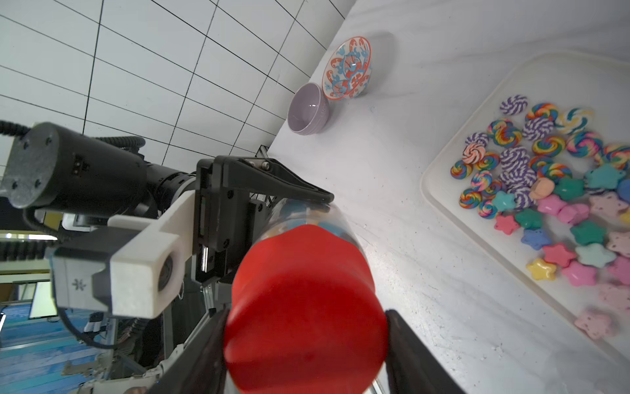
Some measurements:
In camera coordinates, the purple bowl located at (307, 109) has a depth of 55.6 cm.
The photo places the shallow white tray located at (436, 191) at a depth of 34.2 cm.
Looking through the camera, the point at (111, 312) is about 10.5 cm away.
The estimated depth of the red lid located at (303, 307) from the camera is 7.5 cm.
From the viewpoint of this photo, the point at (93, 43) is 42.7 cm away.
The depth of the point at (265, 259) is 8.8 cm.
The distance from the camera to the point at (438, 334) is 31.4 cm.
